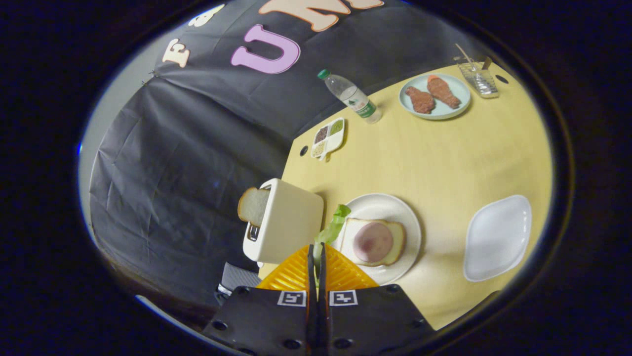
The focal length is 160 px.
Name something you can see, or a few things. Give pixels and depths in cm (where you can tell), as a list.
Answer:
- leafy greens (332, 231)
- round white plate (394, 205): 27.8 cm
- white toaster (286, 227): 34.8 cm

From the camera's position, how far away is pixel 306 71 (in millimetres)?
528

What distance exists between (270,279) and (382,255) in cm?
22.6

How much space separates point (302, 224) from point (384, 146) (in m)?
0.304

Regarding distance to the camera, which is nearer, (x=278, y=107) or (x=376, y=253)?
(x=376, y=253)

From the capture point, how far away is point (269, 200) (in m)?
0.339

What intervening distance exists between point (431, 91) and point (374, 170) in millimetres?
307

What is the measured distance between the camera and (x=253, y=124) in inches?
33.64

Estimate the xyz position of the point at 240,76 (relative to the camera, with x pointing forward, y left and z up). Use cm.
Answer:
(54.5, 39.1, 60.6)

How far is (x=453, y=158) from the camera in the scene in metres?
0.231

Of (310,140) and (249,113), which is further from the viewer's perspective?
(249,113)

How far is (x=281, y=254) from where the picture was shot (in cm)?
32.6

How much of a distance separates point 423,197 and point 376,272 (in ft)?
0.595

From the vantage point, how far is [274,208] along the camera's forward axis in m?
0.337

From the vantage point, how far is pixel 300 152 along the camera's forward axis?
2.435ft

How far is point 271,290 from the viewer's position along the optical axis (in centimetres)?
6.5

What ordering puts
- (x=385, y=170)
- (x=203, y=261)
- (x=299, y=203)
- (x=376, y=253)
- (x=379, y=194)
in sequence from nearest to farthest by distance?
(x=376, y=253)
(x=379, y=194)
(x=385, y=170)
(x=299, y=203)
(x=203, y=261)

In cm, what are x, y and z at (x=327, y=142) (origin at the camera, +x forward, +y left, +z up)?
(55.4, -2.6, 16.9)
